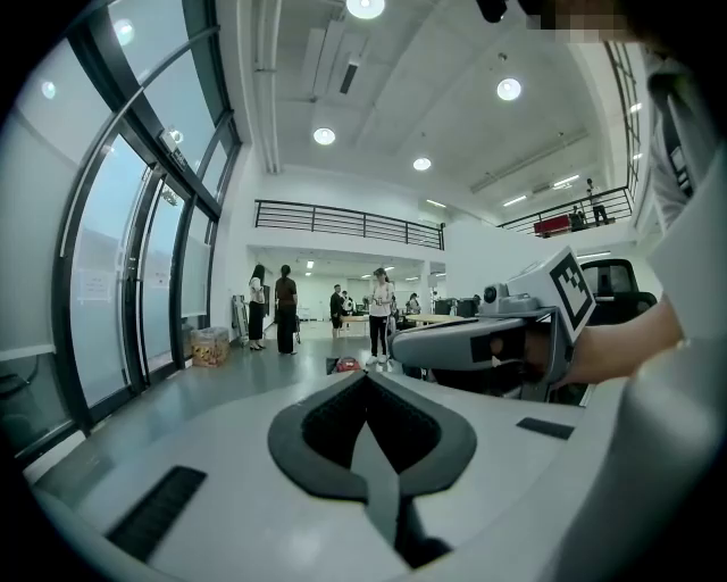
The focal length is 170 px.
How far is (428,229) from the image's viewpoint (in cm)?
579.8

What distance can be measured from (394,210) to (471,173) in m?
3.76

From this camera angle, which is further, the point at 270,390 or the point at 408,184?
the point at 408,184

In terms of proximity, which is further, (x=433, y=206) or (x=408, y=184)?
(x=433, y=206)

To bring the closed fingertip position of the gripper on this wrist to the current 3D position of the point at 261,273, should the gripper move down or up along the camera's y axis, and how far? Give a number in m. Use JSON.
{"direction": "up", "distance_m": 0.344}

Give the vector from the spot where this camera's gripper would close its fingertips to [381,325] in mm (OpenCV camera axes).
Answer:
(312, 634, 2927)

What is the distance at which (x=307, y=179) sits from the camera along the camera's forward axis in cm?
454.8

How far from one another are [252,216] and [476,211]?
28.823 ft

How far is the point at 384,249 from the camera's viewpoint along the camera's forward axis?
5.05m

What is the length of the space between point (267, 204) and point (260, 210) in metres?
0.27

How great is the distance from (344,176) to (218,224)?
3.91 m

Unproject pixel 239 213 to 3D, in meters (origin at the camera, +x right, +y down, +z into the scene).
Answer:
(-2.669, -1.605, 3.034)

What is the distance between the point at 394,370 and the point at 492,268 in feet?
12.71

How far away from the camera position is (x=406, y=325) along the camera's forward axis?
12.941 feet

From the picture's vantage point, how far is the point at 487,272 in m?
4.12

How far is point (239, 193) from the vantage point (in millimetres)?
2827

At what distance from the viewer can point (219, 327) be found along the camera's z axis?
8.041 ft

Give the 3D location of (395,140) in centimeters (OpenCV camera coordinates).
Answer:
(100.0, -454.8, 426.7)

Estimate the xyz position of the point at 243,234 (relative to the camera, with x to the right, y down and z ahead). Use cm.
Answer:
(-283.9, -125.9, 348.5)

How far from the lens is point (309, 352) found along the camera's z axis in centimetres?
318.4

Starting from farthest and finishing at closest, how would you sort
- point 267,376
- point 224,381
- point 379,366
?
point 379,366 > point 267,376 > point 224,381

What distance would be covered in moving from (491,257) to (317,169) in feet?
18.48

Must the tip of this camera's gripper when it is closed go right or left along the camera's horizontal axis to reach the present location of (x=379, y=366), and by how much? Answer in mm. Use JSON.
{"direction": "right", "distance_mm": 252}

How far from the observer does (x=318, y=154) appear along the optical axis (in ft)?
14.39

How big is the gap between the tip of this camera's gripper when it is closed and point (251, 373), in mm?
2709

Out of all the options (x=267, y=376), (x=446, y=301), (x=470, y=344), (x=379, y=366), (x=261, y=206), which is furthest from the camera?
(x=446, y=301)
